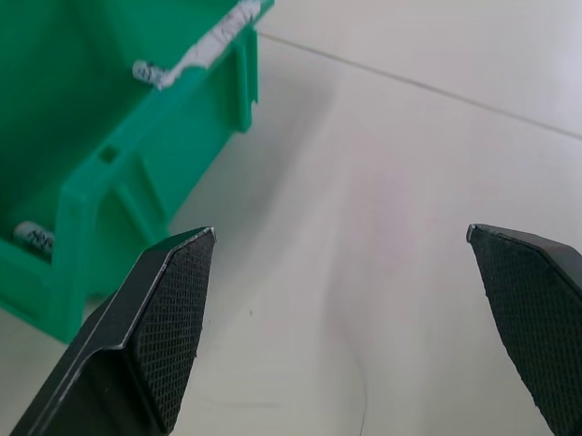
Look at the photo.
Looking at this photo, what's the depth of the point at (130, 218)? approx. 14.7cm
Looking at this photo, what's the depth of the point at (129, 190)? approx. 14.0cm
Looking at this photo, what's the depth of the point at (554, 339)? approx. 6.9cm
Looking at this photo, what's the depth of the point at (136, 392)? approx. 6.0cm
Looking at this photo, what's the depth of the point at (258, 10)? approx. 17.8cm
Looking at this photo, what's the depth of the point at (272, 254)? approx. 19.4cm
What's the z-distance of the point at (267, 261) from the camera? approx. 19.2cm
